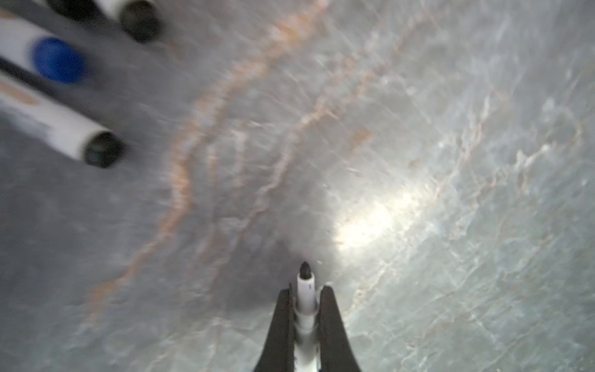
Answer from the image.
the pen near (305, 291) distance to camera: 85mm
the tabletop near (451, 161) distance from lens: 100mm
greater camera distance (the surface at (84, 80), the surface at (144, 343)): the surface at (144, 343)
